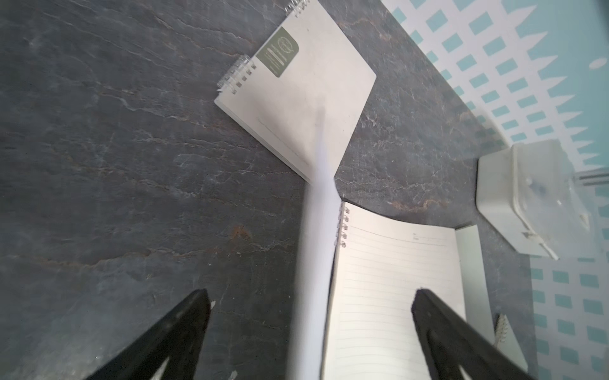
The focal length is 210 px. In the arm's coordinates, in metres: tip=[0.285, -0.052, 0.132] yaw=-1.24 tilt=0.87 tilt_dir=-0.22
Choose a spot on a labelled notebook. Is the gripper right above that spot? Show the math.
Labelled notebook: pixel (307, 72)
Spot straight below the gripper: (238, 271)
Error right in the image: about 0.071 m
Error up in the image: about 0.224 m
Image right, in the arm's axes = (cos(yaw), sin(yaw)) = (cos(-1.24), sin(-1.24)) = (0.325, -0.946)
Image up, in the arm's axes = (-sin(yaw), cos(yaw)) = (0.946, 0.325)
Move = error right * image right + error up * image up = 0.071 * (0.325, -0.946) + 0.224 * (0.946, 0.325) = (0.235, 0.006) m
New position = tip + move = (0.285, -0.052) + (0.235, 0.006) = (0.520, -0.046) m
Distance to move = sqrt(0.235^2 + 0.006^2) = 0.235 m
Lined up (within 0.02 m)? 0.235 >= 0.02, so no
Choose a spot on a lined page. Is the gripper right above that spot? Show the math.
Lined page: pixel (394, 257)
Spot straight below the gripper: (238, 271)
Error right in the image: about 0.220 m
Error up in the image: about 0.001 m
Image right, in the arm's axes = (cos(yaw), sin(yaw)) = (cos(-1.24), sin(-1.24)) = (0.325, -0.946)
Image up, in the arm's axes = (-sin(yaw), cos(yaw)) = (0.946, 0.325)
Move = error right * image right + error up * image up = 0.220 * (0.325, -0.946) + 0.001 * (0.946, 0.325) = (0.072, -0.208) m
New position = tip + move = (0.285, -0.052) + (0.072, -0.208) = (0.357, -0.260) m
Distance to move = sqrt(0.072^2 + (-0.208)^2) = 0.220 m
Lined up (within 0.02 m)? 0.220 >= 0.02, so no
